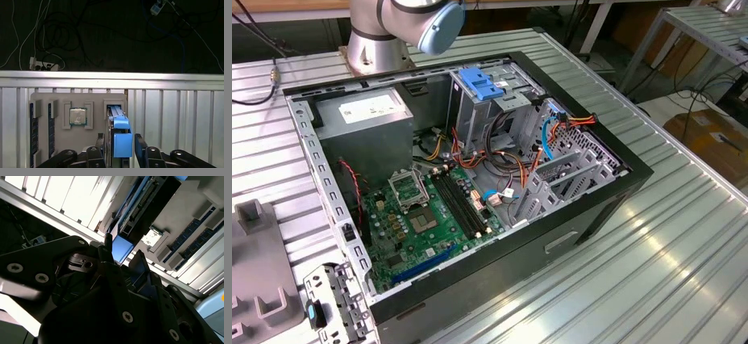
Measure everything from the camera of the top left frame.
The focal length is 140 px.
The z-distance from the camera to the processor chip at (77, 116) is 287 mm.
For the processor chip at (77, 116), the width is 34 mm.
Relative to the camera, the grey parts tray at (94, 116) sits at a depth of 298 mm.
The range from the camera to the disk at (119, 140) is 150 mm.
